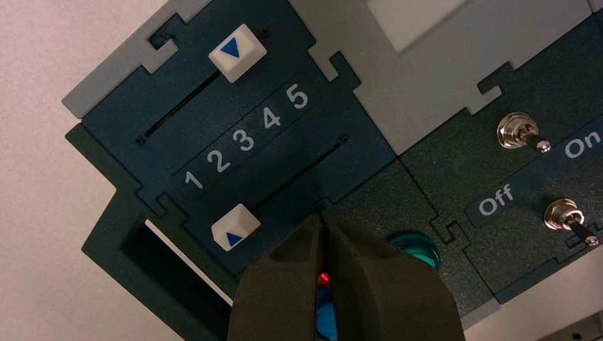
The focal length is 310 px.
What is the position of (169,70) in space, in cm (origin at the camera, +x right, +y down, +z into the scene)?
(-5.4, -4.2, 12.7)

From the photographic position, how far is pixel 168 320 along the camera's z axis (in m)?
0.163

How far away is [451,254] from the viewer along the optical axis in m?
0.159

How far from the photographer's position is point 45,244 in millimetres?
242

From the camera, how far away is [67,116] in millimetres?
215

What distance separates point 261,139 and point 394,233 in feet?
0.262

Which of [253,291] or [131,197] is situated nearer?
[253,291]

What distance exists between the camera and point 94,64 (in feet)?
0.676

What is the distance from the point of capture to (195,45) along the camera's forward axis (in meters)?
0.125

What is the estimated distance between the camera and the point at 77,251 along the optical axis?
24.5cm

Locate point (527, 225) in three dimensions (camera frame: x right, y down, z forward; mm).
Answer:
(116, 28, 156)

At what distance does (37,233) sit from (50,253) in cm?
1.9

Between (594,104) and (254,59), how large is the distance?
6.04 inches

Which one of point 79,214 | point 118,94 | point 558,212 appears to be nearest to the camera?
point 118,94

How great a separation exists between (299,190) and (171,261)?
0.295 ft

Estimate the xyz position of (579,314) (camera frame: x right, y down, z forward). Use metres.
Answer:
(0.253, 0.130, 0.278)

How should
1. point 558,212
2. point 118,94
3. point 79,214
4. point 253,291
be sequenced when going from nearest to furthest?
point 253,291, point 118,94, point 558,212, point 79,214

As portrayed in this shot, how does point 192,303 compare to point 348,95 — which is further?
point 192,303

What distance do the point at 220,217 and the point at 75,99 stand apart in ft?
0.261

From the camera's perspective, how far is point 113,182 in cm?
13.9

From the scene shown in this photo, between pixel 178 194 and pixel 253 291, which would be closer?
pixel 253 291

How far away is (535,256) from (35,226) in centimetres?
33.9

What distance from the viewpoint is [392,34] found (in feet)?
0.419
